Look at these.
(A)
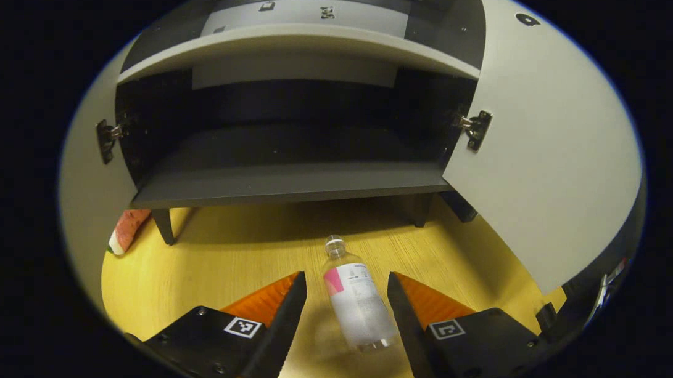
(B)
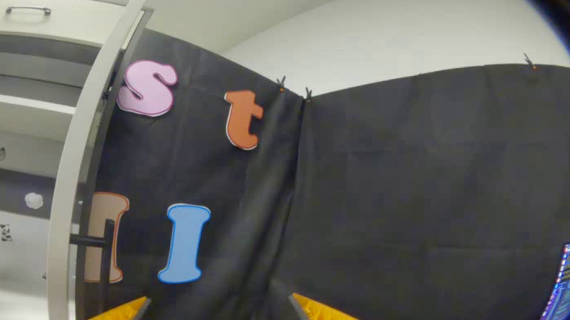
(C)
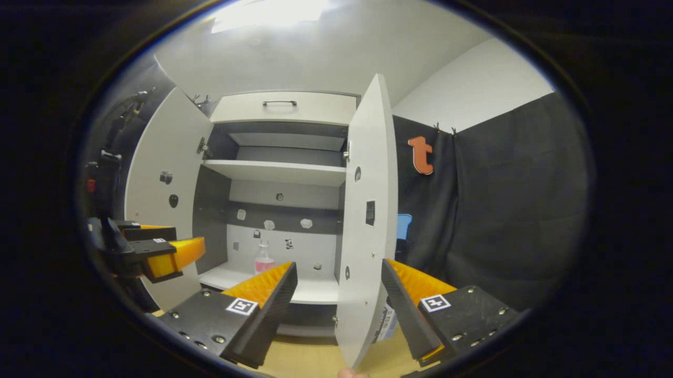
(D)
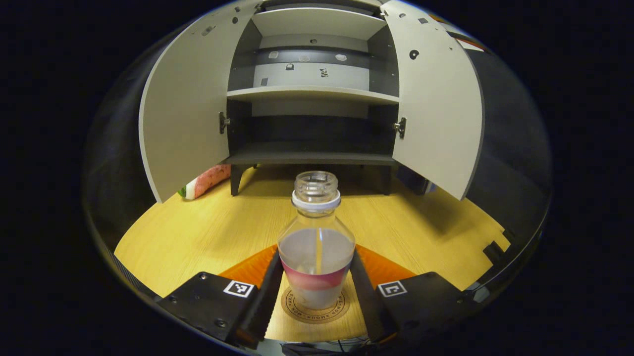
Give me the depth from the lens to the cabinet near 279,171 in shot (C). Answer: Roughly 0.499 m.
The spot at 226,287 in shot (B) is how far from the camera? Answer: Somewhere near 0.838 m.
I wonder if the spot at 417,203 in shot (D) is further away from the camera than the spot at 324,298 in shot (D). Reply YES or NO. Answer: YES
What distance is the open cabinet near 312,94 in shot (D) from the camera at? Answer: Roughly 0.364 m.
